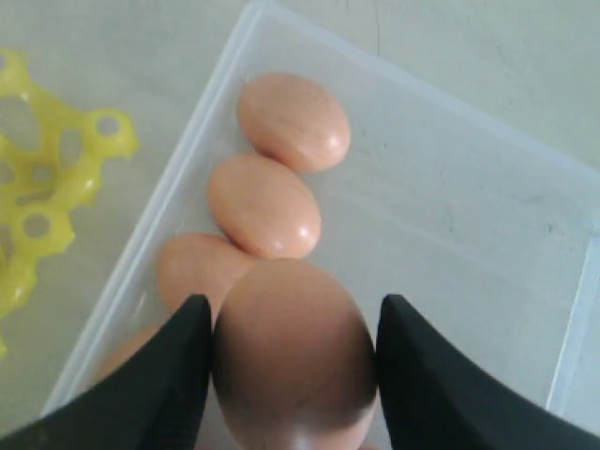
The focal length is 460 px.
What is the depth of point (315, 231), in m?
0.215
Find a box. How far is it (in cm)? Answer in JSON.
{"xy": [451, 211], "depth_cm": 26.7}
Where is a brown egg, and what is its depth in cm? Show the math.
Pixel: (294, 122)
Endpoints: (242, 92), (347, 150)
Size in pixels = sqrt((347 - 242)**2 + (150 - 92)**2) = 120 px
Physical size ~ 5.8 cm
Distance = focal length * physical size / size in pixels = 460 * 5.8 / 120 = 22.2 cm
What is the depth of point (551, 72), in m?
0.297
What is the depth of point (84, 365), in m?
0.217
